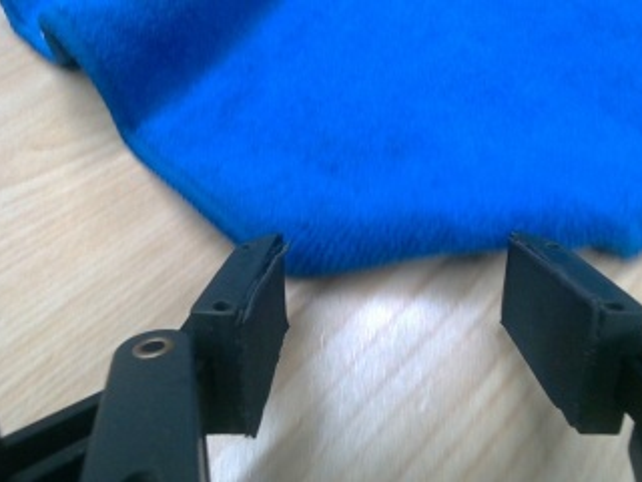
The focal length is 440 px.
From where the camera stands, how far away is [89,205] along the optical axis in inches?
5.59

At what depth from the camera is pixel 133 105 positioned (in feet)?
0.48

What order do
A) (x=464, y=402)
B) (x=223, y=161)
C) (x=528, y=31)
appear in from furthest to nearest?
1. (x=528, y=31)
2. (x=223, y=161)
3. (x=464, y=402)

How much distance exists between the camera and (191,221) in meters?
0.14

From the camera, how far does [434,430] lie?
9.9 centimetres

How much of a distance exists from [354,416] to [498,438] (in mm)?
33

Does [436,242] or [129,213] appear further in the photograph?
[129,213]

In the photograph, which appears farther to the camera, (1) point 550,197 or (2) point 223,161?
(2) point 223,161

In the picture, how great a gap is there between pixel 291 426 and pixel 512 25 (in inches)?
6.22

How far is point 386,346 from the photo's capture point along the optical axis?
4.31 inches

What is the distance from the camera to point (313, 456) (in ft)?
0.33

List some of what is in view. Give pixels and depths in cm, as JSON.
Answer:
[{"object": "cloth", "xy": [426, 121], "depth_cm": 13.3}]

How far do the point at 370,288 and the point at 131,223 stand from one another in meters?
0.08

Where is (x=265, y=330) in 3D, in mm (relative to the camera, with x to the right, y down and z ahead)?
(-10, 16, 81)

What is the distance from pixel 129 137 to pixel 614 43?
174 mm

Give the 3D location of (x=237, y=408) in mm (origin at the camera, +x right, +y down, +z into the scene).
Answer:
(-13, 27, 71)

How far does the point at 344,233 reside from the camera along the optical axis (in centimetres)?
10.2

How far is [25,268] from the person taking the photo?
133 millimetres
